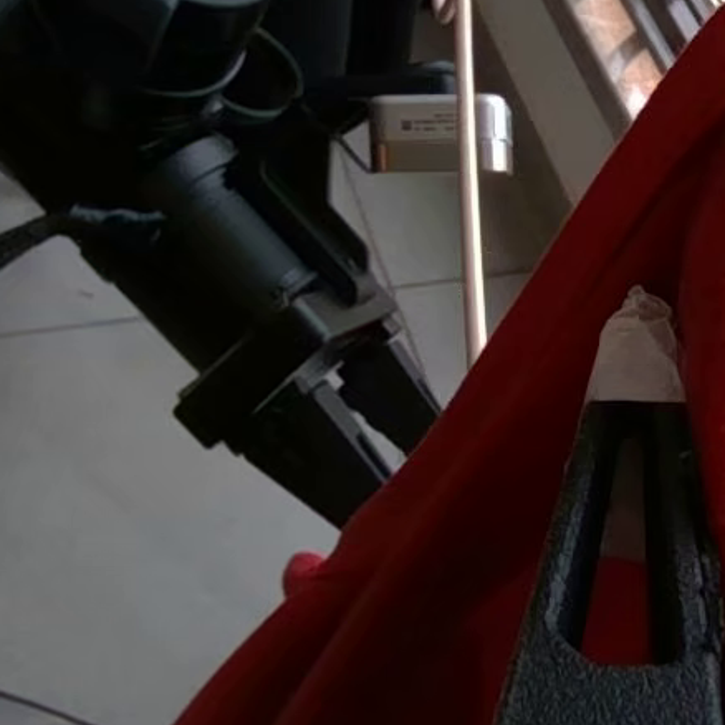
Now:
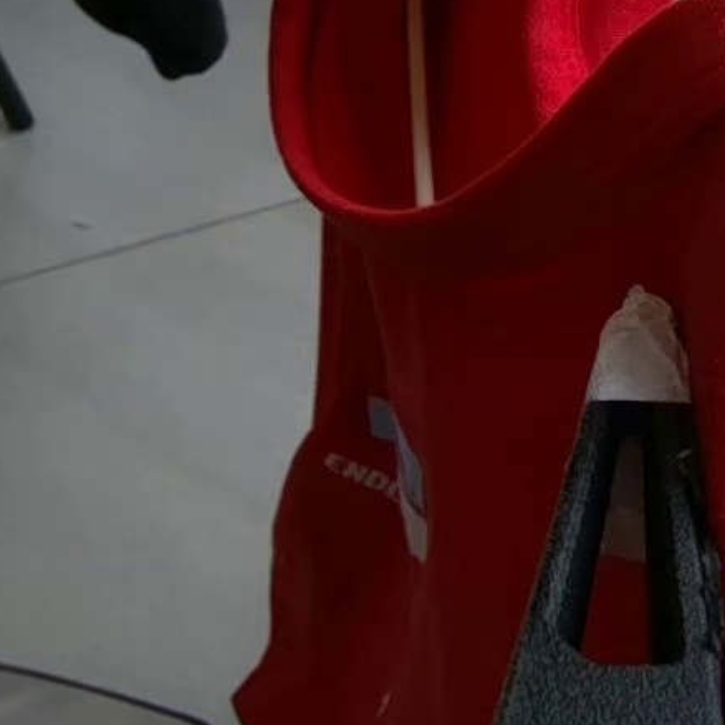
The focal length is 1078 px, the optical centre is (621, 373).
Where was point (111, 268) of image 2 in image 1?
[111, 338]
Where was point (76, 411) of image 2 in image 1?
[60, 466]
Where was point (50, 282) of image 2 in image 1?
[51, 342]
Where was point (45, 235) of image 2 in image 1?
[52, 298]
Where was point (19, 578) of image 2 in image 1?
out of view
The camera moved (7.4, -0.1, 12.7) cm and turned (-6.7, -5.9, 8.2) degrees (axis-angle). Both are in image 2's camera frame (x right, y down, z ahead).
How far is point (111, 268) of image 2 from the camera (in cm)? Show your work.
Match in image 1: (111, 338)
Lens distortion: small
With the camera's turn undone = (111, 338) rotated by (6.7, 5.9, -8.2) degrees = (229, 278)
Disparity in x = 229 - 111 = 118 px
Pixels from centre = 229 - 621 = -392 px
Depth = (focal length * move right - pixels from centre * move ahead) / disparity = (1078 * 7.4 - (-392) * 12.7) / 118 = (7977.2 - (-4978.4)) / 118 = 12955.6 / 118 = 109.8 cm
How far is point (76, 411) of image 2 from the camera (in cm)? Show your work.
Match in image 1: (60, 466)
Lens distortion: small
With the camera's turn undone = (60, 466) rotated by (6.7, 5.9, -8.2) degrees = (206, 406)
Disparity in x = 206 - 76 = 130 px
Pixels from centre = 206 - 621 = -415 px
Depth = (focal length * move right - pixels from centre * move ahead) / disparity = (1078 * 7.4 - (-415) * 12.7) / 130 = (7977.2 - (-5270.5)) / 130 = 13247.7 / 130 = 101.9 cm
